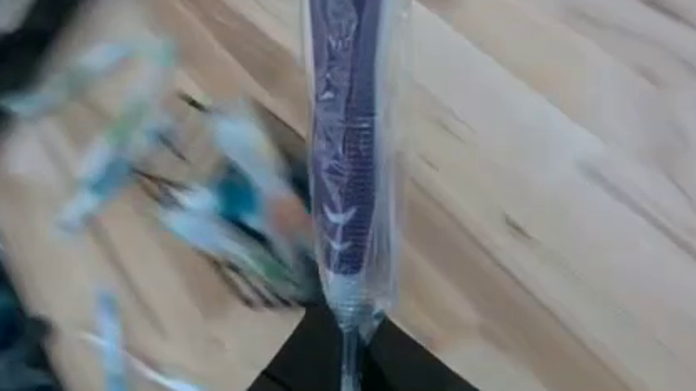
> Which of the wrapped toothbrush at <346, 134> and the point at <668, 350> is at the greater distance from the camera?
The point at <668, 350>.
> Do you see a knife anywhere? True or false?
False.
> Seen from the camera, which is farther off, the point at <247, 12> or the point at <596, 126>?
The point at <247, 12>.
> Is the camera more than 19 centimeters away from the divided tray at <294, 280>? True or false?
No divided tray visible.
